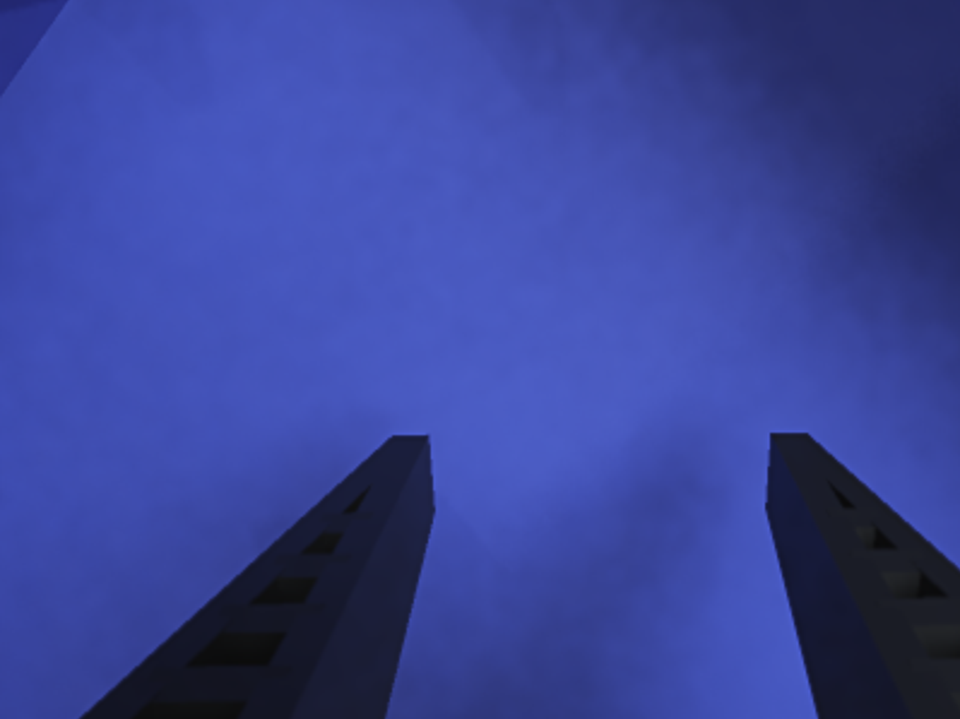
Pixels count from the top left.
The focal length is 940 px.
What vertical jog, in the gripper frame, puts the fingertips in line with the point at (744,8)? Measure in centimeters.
5.3 centimeters up

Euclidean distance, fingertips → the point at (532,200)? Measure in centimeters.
4.0 centimeters

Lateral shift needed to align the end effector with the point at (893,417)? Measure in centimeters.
4.5 centimeters to the right

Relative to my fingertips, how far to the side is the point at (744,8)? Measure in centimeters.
1.9 centimeters to the right

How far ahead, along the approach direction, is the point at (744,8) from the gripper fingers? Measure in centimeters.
2.9 centimeters

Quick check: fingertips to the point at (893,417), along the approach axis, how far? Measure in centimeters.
2.6 centimeters

